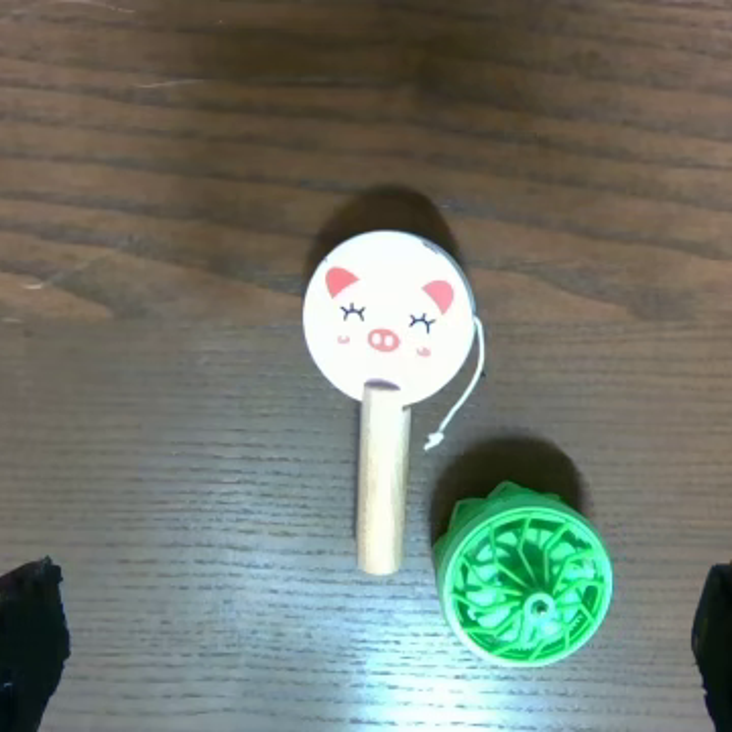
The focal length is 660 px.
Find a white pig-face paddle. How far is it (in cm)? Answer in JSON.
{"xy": [391, 324], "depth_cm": 18.8}
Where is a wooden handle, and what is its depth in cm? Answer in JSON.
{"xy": [387, 415], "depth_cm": 19.1}
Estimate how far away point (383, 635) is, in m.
0.220
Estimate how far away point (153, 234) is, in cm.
20.1
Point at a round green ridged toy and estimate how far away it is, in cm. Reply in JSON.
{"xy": [521, 560], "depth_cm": 19.1}
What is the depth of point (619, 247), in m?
0.205
